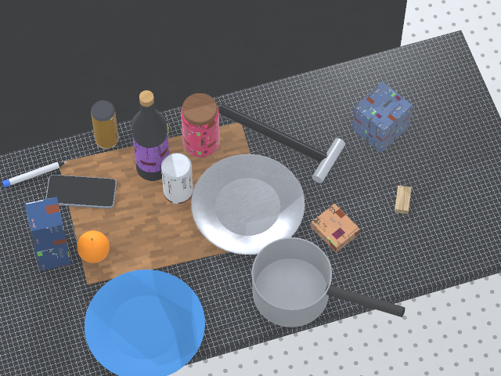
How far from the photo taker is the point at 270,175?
3854 millimetres

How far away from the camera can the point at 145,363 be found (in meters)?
3.646

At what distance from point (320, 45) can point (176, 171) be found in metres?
0.945

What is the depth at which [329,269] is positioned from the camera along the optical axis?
11.998 ft

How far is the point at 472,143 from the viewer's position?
3909mm

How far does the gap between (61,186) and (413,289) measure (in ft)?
2.663

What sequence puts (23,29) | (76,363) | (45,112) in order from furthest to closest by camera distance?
(45,112) > (23,29) > (76,363)

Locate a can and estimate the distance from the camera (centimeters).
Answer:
(104, 124), 379.8 centimeters

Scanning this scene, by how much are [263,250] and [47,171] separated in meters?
0.542

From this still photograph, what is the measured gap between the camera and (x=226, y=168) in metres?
3.859

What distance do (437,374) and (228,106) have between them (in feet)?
3.613

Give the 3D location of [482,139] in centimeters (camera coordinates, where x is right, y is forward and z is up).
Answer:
(52.6, 391.4, 10.9)

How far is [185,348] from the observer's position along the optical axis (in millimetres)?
3656

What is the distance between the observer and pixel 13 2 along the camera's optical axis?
12.979ft

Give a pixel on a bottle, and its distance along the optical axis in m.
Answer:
[149, 139], 3.693 m

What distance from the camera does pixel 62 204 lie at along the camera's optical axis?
3821 millimetres

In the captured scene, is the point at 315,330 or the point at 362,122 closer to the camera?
the point at 362,122

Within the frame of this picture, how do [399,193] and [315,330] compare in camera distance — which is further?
[315,330]

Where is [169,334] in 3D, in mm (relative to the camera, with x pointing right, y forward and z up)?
(-173, 3680, -313)
